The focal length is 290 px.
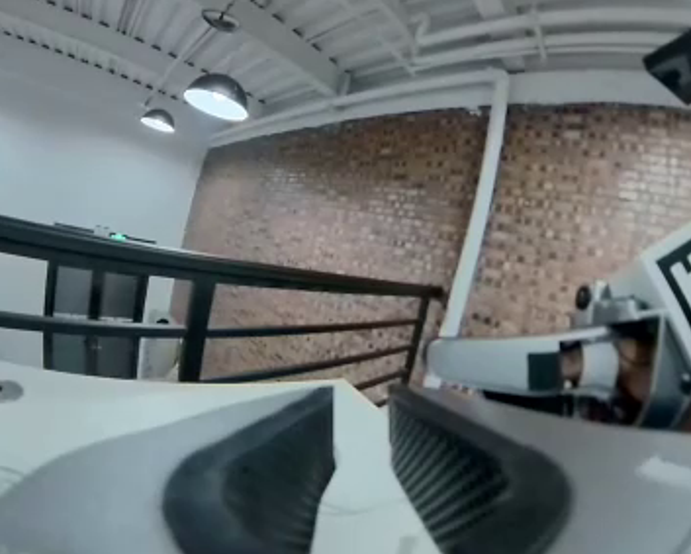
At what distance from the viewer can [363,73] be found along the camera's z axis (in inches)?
106.56

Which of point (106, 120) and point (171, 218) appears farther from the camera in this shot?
point (171, 218)

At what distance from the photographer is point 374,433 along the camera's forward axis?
555mm

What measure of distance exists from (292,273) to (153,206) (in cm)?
506.6

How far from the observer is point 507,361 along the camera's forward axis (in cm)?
13.2

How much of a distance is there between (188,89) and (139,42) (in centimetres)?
236.3

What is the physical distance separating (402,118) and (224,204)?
3.119 m

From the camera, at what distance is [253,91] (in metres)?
3.654

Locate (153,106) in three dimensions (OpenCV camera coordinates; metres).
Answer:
(-3.364, -2.873, 4.051)

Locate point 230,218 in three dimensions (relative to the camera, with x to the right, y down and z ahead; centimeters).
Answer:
(-169.0, -83.6, 406.3)

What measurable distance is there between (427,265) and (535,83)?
59.20 inches

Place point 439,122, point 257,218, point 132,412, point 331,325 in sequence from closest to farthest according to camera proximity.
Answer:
point 132,412 → point 331,325 → point 439,122 → point 257,218

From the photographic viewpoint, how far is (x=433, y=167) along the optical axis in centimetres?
206.9

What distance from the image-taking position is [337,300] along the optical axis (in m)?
2.570

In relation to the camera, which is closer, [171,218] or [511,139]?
[511,139]

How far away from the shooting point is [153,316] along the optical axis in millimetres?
4891

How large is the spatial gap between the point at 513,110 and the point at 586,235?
3.240 ft

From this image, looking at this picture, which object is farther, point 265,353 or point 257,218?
point 257,218

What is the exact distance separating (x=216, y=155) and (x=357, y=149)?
11.444ft

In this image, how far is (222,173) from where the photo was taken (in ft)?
14.825

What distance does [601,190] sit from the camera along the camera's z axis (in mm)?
1310

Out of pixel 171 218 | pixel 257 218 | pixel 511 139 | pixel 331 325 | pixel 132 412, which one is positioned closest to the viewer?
pixel 132 412

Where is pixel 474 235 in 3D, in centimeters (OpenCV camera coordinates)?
(79.5, -24.3, 170.5)
